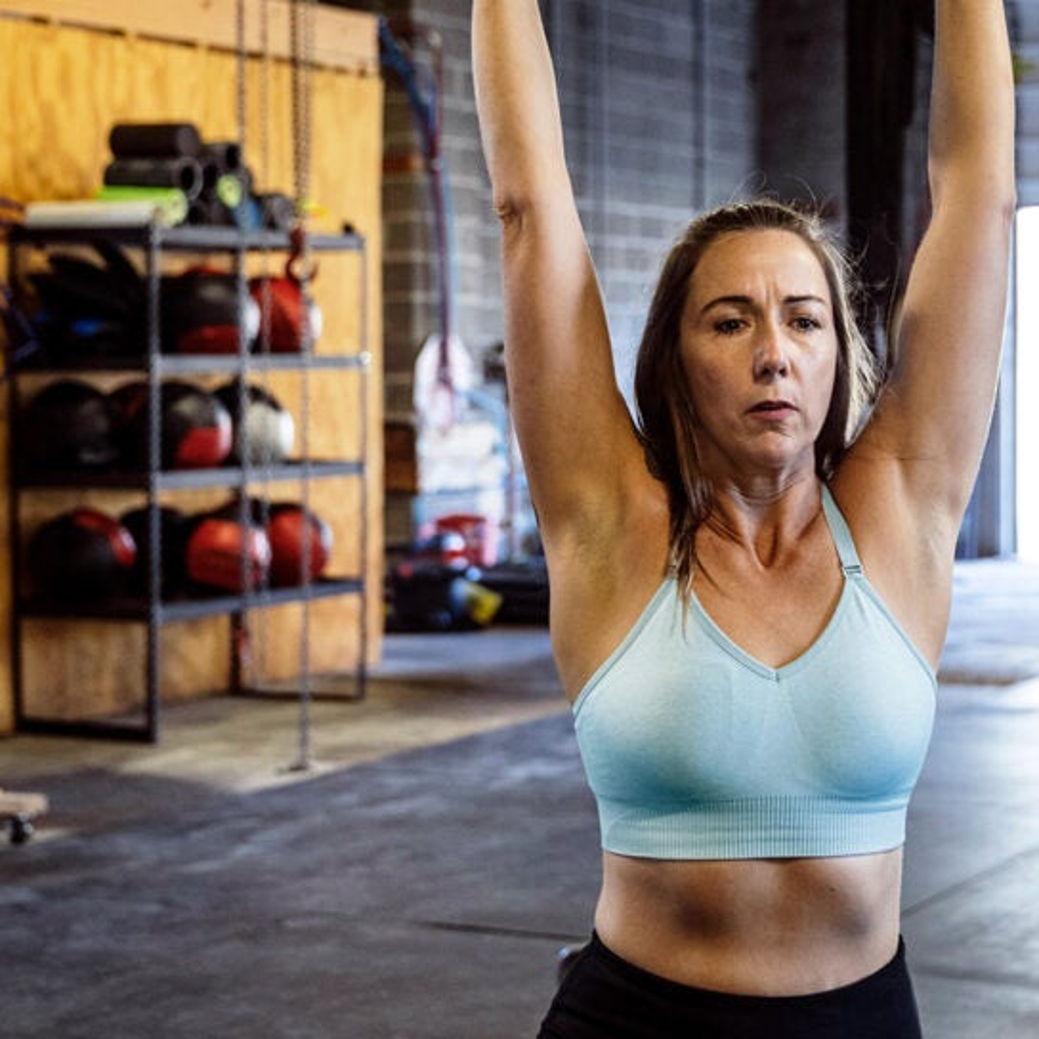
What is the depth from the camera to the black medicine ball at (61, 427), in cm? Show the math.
Edges: (14, 428), (118, 428)
Real size across the view ≈ 32.3 cm
Size in the image = 118 − 14 = 104 px
Focal length ≈ 2310 px
Distance = focal length × real size ÷ size in the image = 2310 × 32.3 ÷ 104 = 717.4 cm
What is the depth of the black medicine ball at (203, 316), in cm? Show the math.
Edges: (160, 315), (258, 314)
Real size across the view ≈ 30.8 cm
Size in the image = √((258 − 160)² + (315 − 314)²) = 98 px
Distance = focal length × real size ÷ size in the image = 2310 × 30.8 ÷ 98 = 726.0 cm
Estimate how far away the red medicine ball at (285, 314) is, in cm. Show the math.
Edges: (285, 274), (285, 354)
Real size across the view ≈ 26.1 cm
Size in the image = 354 − 274 = 80 px
Distance = focal length × real size ÷ size in the image = 2310 × 26.1 ÷ 80 = 753.6 cm
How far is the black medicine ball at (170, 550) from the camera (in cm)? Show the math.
Edges: (168, 507), (168, 598)
Real size across the view ≈ 29.6 cm
Size in the image = 598 − 507 = 91 px
Distance = focal length × real size ÷ size in the image = 2310 × 29.6 ÷ 91 = 751.4 cm
